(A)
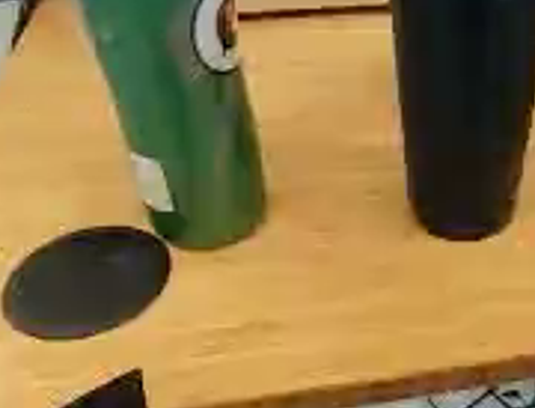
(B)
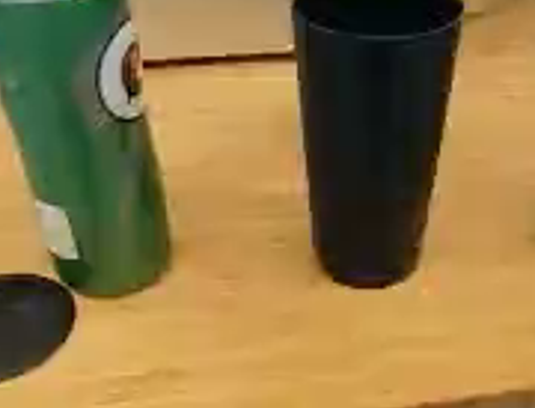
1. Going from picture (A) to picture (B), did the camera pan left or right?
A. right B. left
A. right
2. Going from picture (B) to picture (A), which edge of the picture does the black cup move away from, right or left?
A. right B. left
B. left
